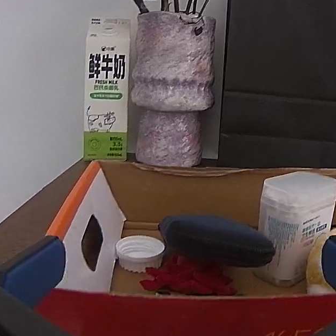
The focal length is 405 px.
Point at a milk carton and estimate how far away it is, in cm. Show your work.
Location: (107, 91)
Edge pixels: (84, 89), (127, 90)
Apparent span = √((127 - 84)² + (90 - 89)²) = 43 px
Physical span ≈ 7.1 cm
Distance = focal length × physical span / apparent span = 405 × 7.1 / 43 = 66.9 cm
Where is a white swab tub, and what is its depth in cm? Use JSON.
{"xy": [298, 227], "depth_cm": 30.0}
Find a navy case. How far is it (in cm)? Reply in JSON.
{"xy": [217, 241], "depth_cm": 25.2}
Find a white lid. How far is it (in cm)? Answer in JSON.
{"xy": [140, 254], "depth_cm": 32.7}
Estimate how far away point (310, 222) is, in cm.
30.6
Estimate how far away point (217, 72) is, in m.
0.667
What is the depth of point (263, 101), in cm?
60.9
